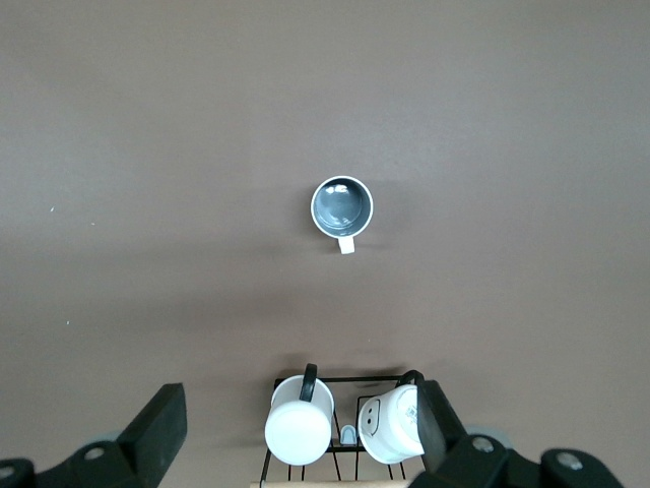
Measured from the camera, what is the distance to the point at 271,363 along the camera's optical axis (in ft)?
2.15

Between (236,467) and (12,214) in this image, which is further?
(236,467)

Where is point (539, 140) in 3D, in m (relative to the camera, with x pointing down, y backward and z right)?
(-0.161, -0.600, 0.327)

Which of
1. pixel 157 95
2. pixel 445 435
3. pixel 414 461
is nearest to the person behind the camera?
pixel 445 435

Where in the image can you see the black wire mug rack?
[340,428]

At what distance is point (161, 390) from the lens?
0.467 ft

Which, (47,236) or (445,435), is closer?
(445,435)

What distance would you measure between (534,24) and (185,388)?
2.603 feet

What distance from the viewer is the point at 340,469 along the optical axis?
662 millimetres

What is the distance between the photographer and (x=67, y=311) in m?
0.64

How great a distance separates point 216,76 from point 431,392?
1.900 ft

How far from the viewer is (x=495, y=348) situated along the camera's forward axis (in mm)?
651

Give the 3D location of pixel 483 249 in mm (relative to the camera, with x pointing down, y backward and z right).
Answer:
(6, -626, 250)

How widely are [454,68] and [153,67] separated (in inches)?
17.70

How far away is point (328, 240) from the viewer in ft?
2.05

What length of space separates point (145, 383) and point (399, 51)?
26.41 inches

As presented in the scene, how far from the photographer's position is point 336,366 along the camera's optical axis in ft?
2.15

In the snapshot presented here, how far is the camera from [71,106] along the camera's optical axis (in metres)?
0.59
